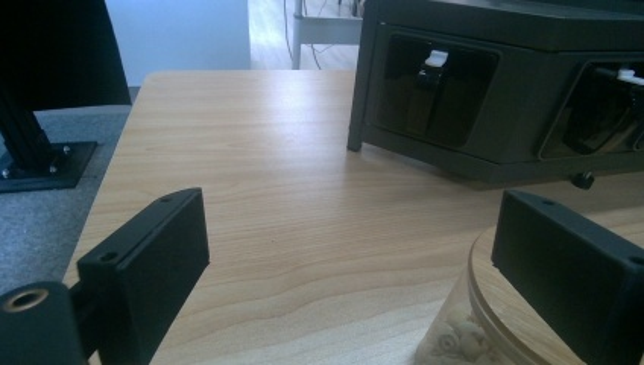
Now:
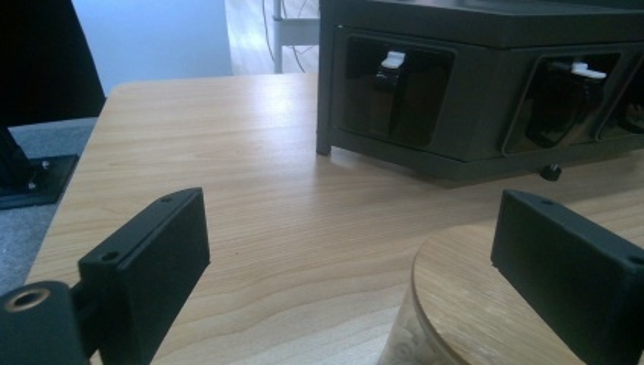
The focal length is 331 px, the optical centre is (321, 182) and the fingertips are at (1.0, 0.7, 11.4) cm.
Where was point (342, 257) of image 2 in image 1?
[376, 251]
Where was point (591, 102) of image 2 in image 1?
[636, 110]
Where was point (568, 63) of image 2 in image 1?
[615, 69]
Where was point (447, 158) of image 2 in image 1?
[481, 160]
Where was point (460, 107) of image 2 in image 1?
[500, 109]
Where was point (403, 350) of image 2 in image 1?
[447, 342]
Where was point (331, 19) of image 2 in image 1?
[375, 15]
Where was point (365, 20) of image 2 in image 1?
[409, 18]
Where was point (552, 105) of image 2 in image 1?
[593, 112]
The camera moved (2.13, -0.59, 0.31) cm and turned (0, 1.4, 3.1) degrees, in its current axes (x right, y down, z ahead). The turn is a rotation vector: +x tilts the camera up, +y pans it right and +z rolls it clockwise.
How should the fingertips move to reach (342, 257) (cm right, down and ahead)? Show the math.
In image 1: (376, 251)
Lens distortion: small
Without the rotation = (376, 251) rotated by (0, -1.4, -3.1) degrees = (371, 248)
Disparity in x = 371 - 342 = 29 px
Pixels from centre = 371 - 321 = 50 px
Depth = (focal length * move right - pixels from centre * move ahead) / disparity = (331 * 2.13 - 50 * 0.31) / 29 = (705.03 - 15.5) / 29 = 689.53 / 29 = 23.8 cm
Right of the camera = (x - centre x) * depth / focal length = (342 - 321) * 23.8 / 331 = 1.5 cm
Down from the camera = (y - centre y) * depth / focal length = (257 - 182) * 23.8 / 331 = 5.4 cm
From the fingertips = (right, down, depth) - fingertips = (1.5, 5.4, 23.8) - (1.0, 0.7, 11.4) = (0.5, 4.7, 12.4) cm
Is that point where the fingertips would close? no
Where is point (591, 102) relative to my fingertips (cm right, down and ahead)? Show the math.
In image 1: (636, 110)
Lens distortion: small
Without the rotation = (636, 110) rotated by (0, -1.4, -3.1) degrees = (617, 95)
Disparity in x = 617 - 591 = 26 px
Pixels from centre = 617 - 321 = 296 px
Depth = (focal length * move right - pixels from centre * move ahead) / disparity = (331 * 2.13 - 296 * 0.31) / 26 = (705.03 - 91.76) / 26 = 613.27 / 26 = 23.6 cm
Right of the camera ≈ 19.5 cm
Down from the camera ≈ -5.8 cm
From the fingertips = (right, down, depth) - fingertips = (19.5, -5.8, 23.6) - (1.0, 0.7, 11.4) = (18.5, -6.5, 12.2) cm
Is that point where the fingertips would close? no
